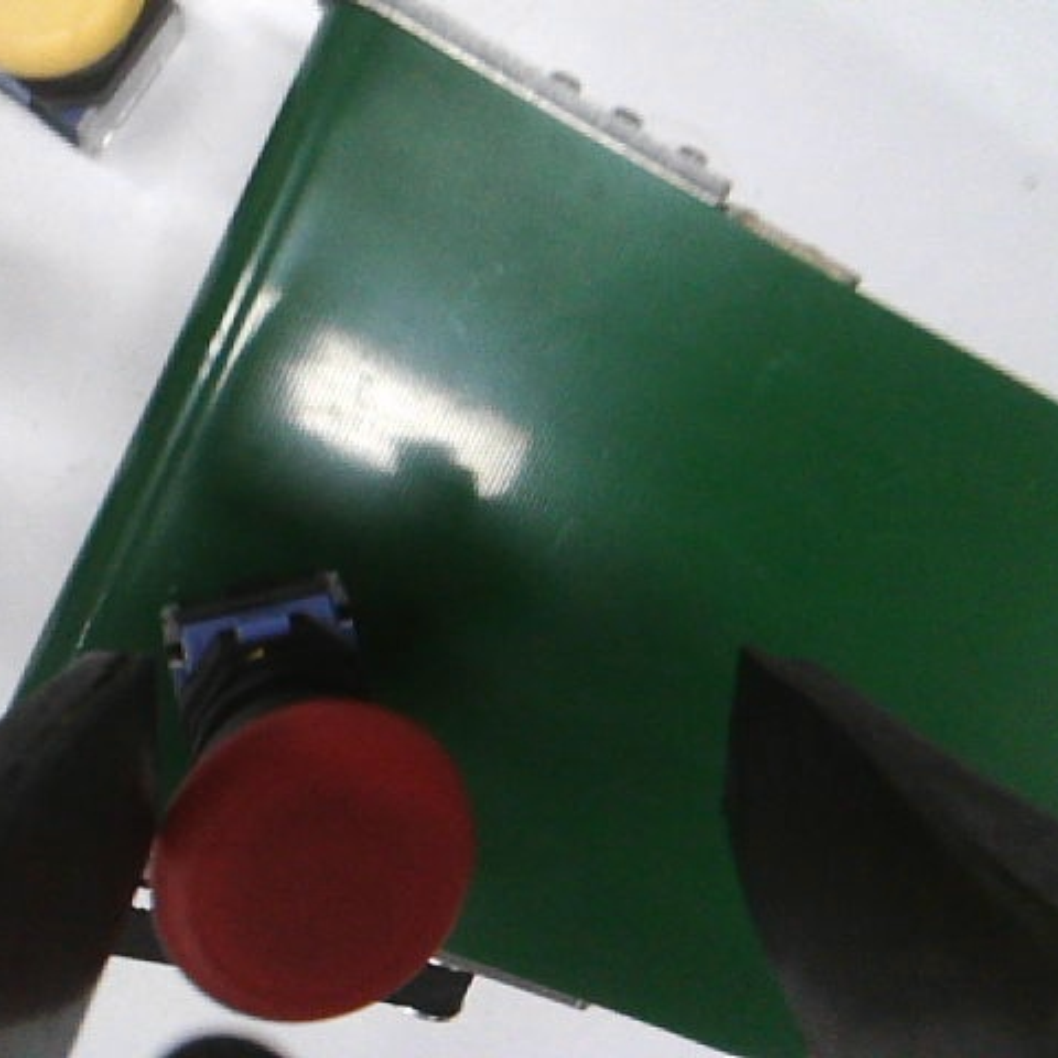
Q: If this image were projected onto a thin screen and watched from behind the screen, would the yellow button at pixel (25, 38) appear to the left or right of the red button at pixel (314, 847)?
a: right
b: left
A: a
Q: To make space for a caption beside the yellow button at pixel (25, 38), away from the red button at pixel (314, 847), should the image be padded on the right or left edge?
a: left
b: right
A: a
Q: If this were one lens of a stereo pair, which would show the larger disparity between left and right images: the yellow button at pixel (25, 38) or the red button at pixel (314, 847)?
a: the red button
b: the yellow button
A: a
